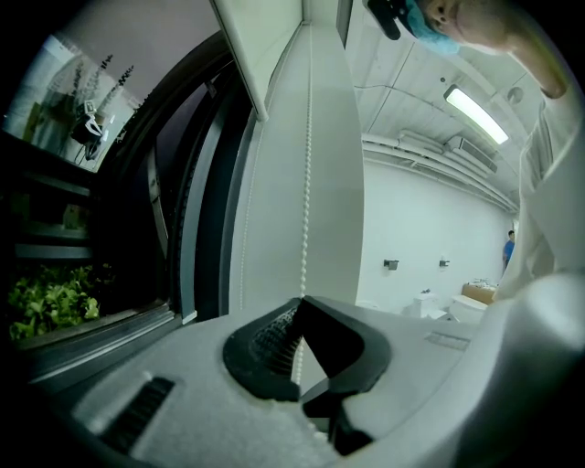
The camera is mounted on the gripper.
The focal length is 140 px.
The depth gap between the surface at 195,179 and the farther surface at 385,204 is 149.6 centimetres.
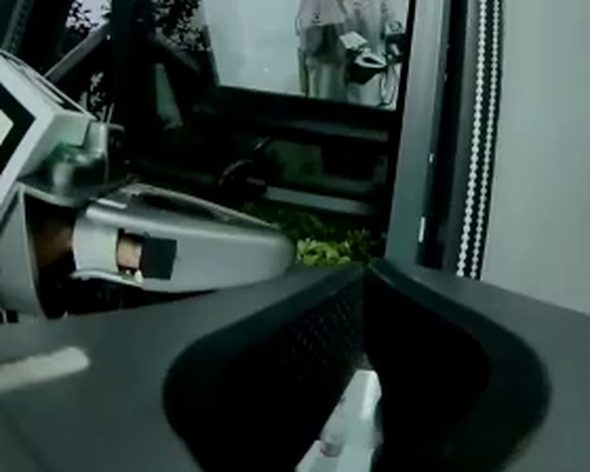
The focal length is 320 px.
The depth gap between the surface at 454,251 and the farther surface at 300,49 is 31.2 centimetres.
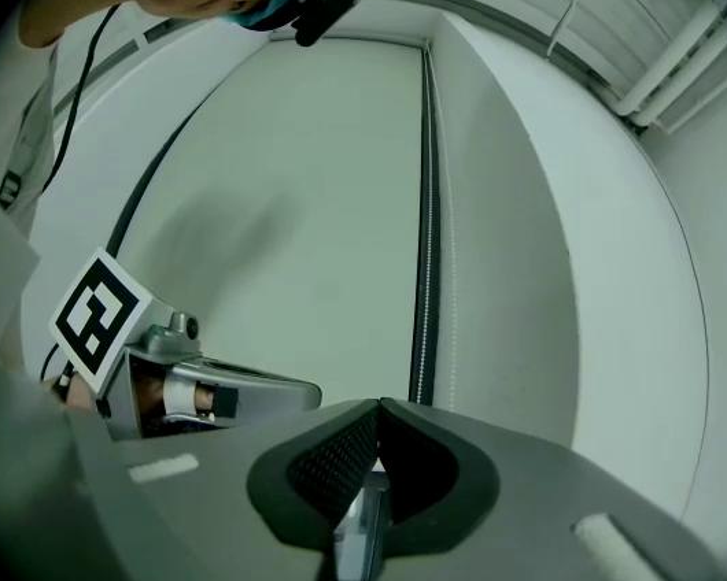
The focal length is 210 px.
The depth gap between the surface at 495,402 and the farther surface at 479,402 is 2.6 centimetres.
